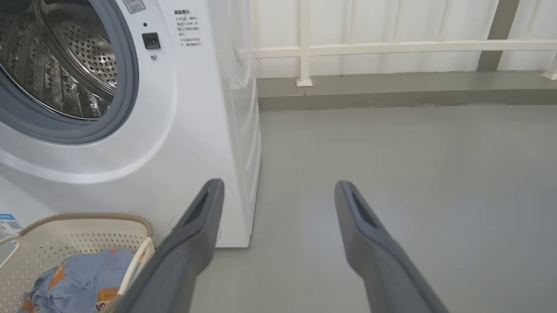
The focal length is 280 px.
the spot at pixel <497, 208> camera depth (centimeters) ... 68
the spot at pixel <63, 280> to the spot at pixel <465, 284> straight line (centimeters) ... 72
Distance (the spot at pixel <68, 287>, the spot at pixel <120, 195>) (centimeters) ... 18
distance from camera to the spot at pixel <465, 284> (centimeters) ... 53
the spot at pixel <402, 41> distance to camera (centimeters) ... 115
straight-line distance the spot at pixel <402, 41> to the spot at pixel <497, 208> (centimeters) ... 76
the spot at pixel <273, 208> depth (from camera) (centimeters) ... 72
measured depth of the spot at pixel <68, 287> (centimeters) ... 48
